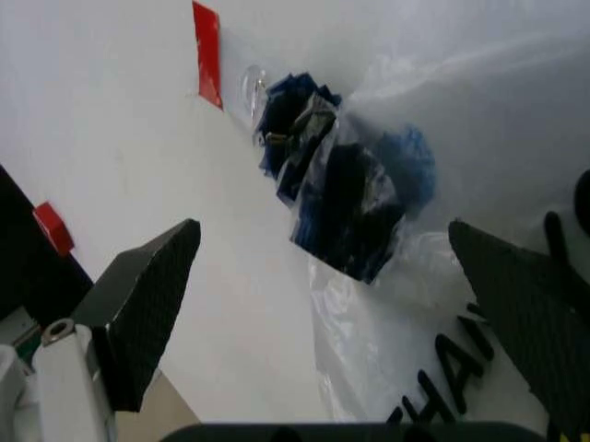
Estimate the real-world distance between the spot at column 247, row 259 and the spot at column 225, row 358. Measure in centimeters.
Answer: 20.7 cm.
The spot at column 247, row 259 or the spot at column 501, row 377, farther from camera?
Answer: The spot at column 247, row 259.
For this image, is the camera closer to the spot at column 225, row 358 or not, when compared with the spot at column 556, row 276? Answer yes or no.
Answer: No.
